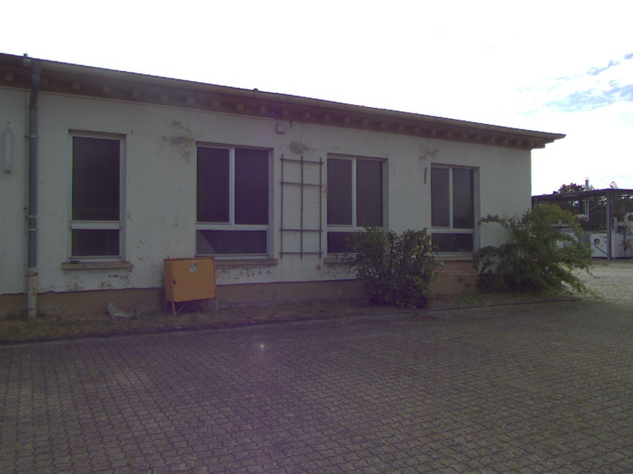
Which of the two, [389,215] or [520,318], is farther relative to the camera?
[389,215]

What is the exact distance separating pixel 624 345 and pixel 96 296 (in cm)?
812

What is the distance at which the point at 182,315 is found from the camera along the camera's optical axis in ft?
27.7

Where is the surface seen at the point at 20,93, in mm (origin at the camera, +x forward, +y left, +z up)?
(7794, 4891, 2286)

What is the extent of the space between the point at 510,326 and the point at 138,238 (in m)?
6.51

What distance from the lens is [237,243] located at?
1167 cm

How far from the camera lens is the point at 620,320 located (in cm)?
929

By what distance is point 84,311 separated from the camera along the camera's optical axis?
8260 millimetres

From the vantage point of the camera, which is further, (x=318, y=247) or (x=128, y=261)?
(x=318, y=247)

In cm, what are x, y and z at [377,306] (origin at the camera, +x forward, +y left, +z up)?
(982, -116, -130)

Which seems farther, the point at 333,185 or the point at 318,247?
the point at 333,185

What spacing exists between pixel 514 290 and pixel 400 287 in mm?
4198

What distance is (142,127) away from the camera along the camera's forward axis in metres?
8.84

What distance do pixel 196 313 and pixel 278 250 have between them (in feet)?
7.87

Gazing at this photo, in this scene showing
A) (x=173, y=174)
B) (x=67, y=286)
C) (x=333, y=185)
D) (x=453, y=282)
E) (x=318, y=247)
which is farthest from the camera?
(x=333, y=185)

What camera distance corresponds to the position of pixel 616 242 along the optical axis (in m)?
55.1

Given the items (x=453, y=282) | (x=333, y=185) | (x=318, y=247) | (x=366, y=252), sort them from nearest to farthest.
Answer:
(x=366, y=252)
(x=318, y=247)
(x=453, y=282)
(x=333, y=185)

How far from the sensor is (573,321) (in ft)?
30.4

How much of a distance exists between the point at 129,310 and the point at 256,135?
413 cm

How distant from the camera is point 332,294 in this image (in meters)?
11.0

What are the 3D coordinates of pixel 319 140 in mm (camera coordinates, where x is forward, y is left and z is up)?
(10791, -33, 2011)

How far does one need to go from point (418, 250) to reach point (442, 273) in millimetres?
2610

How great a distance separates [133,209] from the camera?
8749mm
